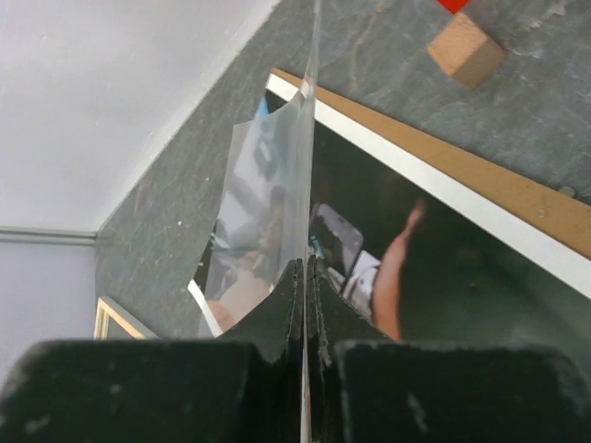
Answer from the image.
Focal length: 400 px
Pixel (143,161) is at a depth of 29 inches.
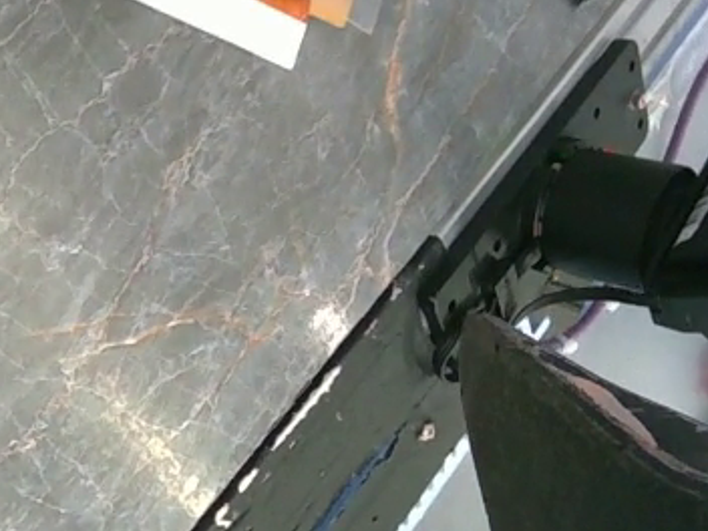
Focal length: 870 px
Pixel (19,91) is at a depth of 9 inches.
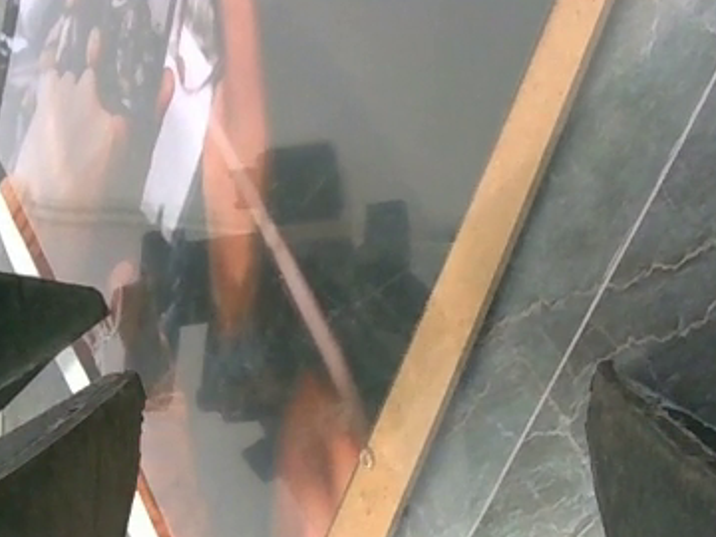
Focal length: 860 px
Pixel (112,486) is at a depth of 5 inches.
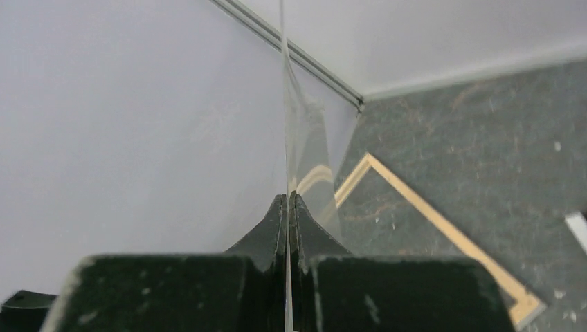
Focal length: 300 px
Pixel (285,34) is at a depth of 30 inches.
